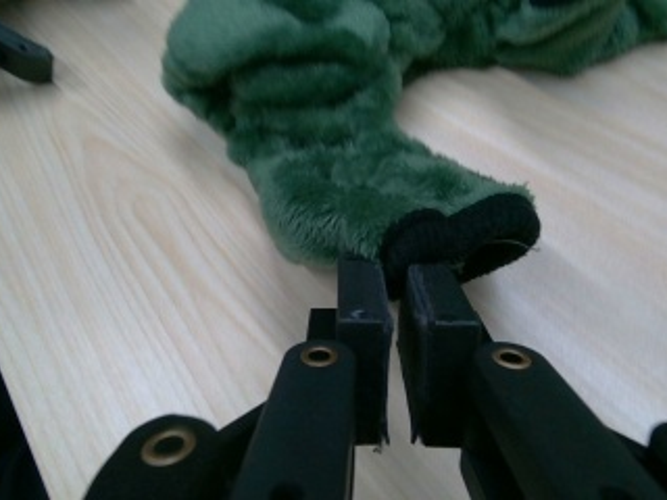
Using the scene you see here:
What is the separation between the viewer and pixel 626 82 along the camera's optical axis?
0.179 metres

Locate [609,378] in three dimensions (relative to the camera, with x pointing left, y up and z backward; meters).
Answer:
(-0.078, -0.036, -0.125)

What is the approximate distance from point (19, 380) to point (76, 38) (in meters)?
0.201

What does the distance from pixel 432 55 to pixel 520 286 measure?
0.345ft

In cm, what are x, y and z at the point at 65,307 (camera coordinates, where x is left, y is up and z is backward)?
(9.8, -2.1, -16.8)

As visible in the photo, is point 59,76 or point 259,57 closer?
point 259,57

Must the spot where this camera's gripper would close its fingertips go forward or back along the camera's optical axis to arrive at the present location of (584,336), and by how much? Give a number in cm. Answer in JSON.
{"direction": "forward", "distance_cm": 2.0}

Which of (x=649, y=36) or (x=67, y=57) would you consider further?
(x=67, y=57)

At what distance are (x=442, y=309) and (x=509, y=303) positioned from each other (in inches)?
3.04

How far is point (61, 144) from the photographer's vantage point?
0.215 m

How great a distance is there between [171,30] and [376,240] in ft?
0.406

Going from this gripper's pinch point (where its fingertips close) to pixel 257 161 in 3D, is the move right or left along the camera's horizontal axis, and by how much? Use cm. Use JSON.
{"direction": "left", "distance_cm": 3.9}

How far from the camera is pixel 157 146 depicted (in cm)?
20.3

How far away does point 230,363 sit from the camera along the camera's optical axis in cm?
14.6

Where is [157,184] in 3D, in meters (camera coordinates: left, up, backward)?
(0.074, 0.028, -0.191)

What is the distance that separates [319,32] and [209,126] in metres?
0.060

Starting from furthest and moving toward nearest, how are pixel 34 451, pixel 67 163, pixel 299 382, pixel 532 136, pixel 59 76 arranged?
pixel 59 76 → pixel 67 163 → pixel 532 136 → pixel 34 451 → pixel 299 382

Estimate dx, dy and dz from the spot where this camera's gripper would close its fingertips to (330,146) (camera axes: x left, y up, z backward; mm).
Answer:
(12, 43, -49)

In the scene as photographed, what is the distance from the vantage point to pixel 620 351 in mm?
129

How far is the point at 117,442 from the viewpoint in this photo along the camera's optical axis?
139 millimetres

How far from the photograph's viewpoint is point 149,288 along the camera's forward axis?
165mm

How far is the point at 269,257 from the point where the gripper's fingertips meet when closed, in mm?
62

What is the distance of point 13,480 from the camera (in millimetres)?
244

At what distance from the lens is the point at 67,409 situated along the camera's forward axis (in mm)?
147

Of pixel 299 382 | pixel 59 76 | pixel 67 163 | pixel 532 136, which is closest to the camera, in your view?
pixel 299 382

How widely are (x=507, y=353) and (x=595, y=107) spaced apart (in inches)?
5.88

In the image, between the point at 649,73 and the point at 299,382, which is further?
the point at 649,73
